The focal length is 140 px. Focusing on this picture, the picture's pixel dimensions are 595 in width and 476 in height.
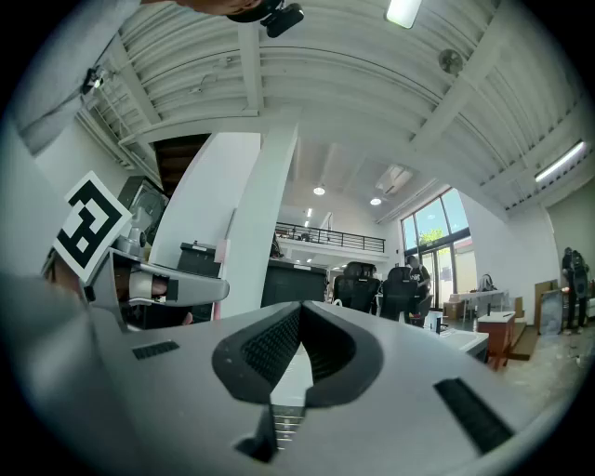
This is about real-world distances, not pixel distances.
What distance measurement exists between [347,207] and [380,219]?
1.99 m

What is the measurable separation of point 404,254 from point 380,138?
6156 millimetres

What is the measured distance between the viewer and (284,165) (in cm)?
98.4

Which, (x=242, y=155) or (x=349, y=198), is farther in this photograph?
(x=349, y=198)

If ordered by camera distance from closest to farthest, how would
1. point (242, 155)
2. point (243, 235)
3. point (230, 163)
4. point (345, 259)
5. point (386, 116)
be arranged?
1. point (243, 235)
2. point (386, 116)
3. point (230, 163)
4. point (242, 155)
5. point (345, 259)

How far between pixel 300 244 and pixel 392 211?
193.52 inches

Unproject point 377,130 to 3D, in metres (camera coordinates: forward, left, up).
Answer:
(1.267, -0.866, 1.178)

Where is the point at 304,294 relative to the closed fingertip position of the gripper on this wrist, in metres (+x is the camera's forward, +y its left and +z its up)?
(0.897, -0.028, -0.397)

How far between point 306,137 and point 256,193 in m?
1.02

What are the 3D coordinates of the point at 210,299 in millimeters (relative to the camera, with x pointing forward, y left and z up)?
(124, 96, -69)

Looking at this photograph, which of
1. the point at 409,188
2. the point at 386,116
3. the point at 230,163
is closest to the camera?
the point at 386,116

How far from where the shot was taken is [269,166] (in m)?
0.92

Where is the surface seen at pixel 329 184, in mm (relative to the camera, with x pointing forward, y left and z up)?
(6344, -1313, 2343)

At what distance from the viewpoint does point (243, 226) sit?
0.77 meters

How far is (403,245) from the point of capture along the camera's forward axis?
5798 millimetres

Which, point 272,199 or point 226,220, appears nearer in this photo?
point 272,199

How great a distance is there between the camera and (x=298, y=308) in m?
0.10

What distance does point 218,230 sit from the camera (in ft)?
6.07

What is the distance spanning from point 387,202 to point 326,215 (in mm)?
3228

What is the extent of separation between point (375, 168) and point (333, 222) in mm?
3215

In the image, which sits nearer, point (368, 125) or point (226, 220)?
point (368, 125)

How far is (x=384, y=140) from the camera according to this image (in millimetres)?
1284

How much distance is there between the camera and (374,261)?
6741 millimetres

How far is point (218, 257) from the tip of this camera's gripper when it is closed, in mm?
123

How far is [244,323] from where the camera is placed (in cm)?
7.0

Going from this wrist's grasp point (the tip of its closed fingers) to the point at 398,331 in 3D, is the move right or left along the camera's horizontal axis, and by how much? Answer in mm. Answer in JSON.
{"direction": "right", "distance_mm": 58}

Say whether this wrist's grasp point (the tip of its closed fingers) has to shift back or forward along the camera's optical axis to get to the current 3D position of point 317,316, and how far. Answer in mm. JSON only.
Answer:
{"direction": "back", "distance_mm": 20}
